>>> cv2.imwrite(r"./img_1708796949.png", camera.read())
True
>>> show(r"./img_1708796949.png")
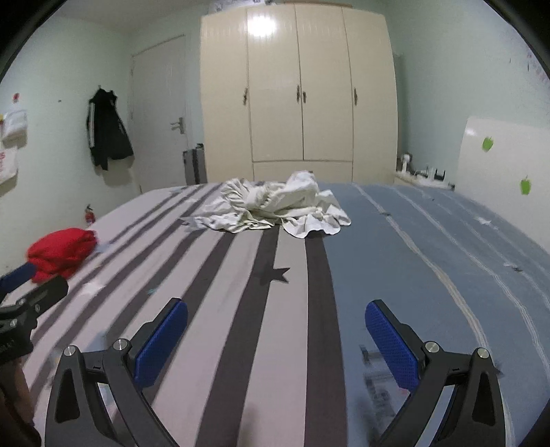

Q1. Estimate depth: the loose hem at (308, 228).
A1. 0.50 m

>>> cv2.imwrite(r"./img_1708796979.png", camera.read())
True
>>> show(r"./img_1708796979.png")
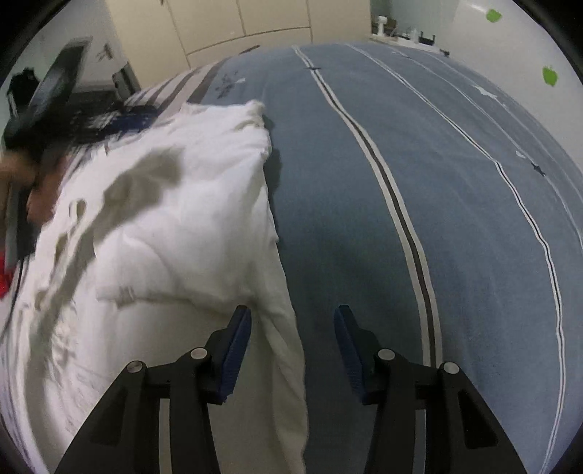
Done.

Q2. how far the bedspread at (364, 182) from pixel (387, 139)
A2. 0.08 m

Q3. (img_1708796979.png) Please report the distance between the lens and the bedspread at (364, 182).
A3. 0.19 m

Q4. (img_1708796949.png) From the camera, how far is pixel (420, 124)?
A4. 1.33 m

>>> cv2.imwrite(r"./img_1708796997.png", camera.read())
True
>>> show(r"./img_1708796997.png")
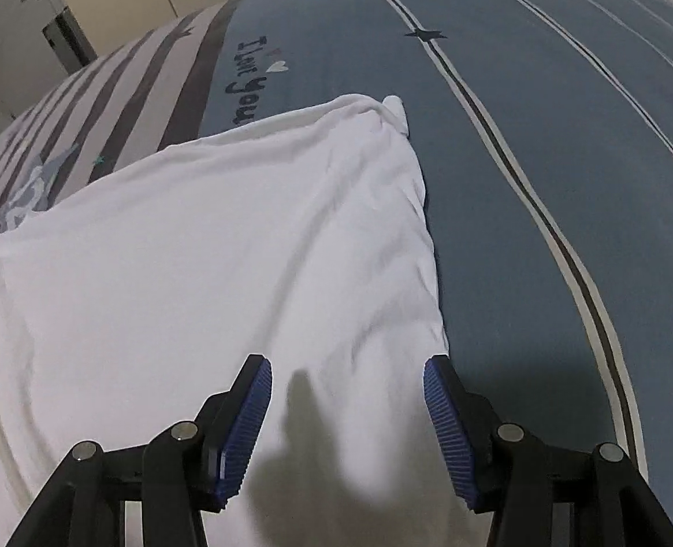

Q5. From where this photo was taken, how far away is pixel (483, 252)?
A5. 0.17 m

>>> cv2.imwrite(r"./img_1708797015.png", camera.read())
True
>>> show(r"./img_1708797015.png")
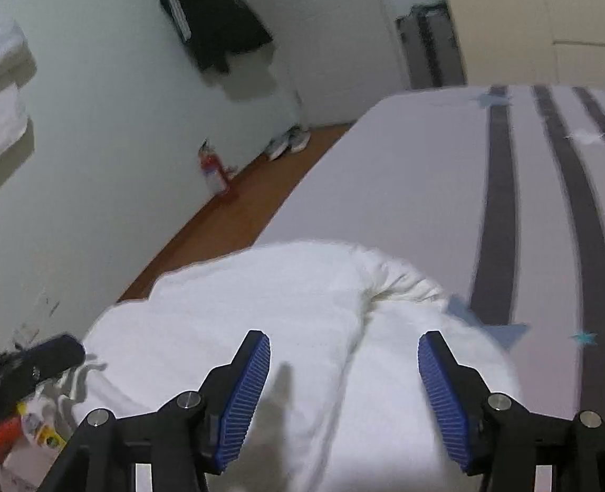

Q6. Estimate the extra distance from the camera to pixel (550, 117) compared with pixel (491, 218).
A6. 0.10 m

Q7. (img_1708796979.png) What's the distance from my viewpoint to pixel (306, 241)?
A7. 0.17 m

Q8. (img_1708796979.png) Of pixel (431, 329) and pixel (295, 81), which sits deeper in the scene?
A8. pixel (295, 81)

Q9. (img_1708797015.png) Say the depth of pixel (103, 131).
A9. 1.32 m

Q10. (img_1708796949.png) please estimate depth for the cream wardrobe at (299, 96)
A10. 1.33 m

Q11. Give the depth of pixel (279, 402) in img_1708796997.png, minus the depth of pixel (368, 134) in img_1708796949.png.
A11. -1.23 m

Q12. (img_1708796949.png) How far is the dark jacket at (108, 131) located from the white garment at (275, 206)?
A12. 2.34 m

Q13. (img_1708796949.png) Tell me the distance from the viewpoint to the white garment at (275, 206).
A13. 0.54 m

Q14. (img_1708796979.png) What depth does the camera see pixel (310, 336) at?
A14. 0.13 m

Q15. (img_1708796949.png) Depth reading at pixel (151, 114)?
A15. 1.91 m

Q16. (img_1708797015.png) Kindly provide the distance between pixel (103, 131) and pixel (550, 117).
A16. 1.70 m

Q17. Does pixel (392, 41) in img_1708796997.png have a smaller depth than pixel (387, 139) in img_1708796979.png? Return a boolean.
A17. false

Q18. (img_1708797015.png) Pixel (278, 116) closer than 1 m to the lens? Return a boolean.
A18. false

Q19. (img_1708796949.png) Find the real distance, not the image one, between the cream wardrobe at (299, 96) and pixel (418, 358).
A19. 1.69 m

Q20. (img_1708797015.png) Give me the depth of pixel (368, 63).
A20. 1.83 m

